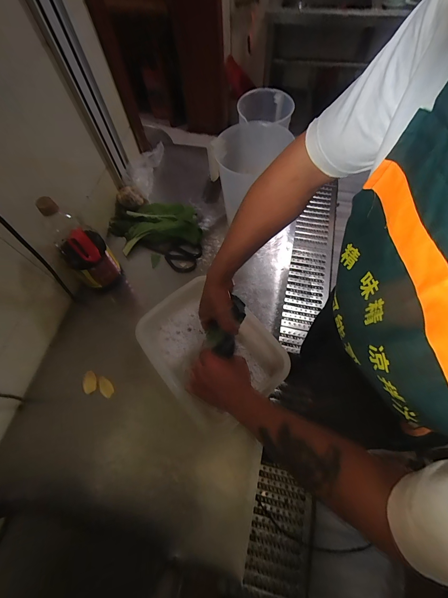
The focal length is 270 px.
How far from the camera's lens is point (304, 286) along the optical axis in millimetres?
1602

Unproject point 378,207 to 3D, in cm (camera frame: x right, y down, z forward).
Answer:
(17.8, -10.5, 30.7)

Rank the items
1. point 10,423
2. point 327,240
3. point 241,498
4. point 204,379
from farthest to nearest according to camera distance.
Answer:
point 327,240
point 10,423
point 241,498
point 204,379

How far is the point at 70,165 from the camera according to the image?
0.701 m

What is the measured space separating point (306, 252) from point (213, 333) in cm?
130.8

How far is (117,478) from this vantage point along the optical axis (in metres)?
0.580

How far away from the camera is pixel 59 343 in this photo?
0.736 m

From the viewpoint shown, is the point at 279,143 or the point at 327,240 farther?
the point at 327,240

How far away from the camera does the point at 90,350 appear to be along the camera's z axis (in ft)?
2.401

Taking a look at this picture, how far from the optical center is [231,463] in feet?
1.948

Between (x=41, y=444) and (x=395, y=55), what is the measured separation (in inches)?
35.58

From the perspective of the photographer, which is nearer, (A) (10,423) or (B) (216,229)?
(A) (10,423)

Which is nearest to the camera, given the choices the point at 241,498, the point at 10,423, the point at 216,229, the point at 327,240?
the point at 241,498

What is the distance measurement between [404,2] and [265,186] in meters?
1.935

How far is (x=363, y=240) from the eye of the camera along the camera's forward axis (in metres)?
0.345

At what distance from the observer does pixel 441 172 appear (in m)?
0.220

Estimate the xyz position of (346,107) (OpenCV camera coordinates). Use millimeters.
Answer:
(142, -222, 309)

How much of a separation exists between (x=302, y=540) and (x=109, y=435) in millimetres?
997

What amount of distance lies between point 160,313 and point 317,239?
1389mm

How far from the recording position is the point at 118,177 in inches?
33.64

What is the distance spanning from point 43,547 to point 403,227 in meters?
0.858

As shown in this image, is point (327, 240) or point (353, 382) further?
point (327, 240)

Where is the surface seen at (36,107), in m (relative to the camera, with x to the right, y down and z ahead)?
(-0.447, -0.456, 0.633)
